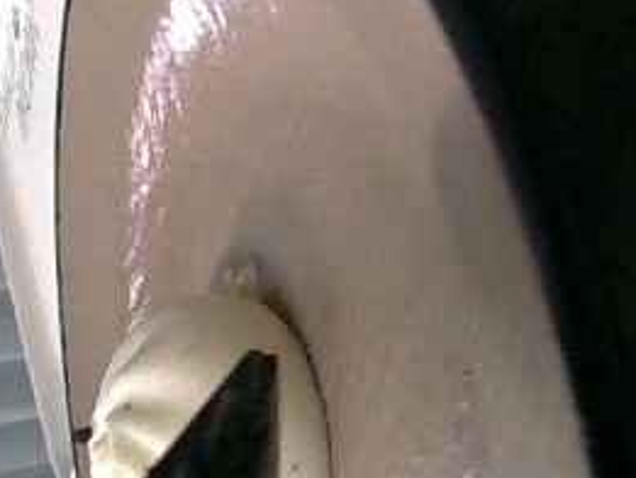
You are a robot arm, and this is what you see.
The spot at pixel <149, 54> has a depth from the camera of 20.5 centimeters.
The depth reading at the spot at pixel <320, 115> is 16.2 centimeters.
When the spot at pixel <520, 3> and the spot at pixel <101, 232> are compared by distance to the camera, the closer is the spot at pixel <520, 3>.
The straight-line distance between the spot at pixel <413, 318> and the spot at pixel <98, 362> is 13.6 centimeters.
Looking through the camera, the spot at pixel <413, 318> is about 14.7 centimeters away.
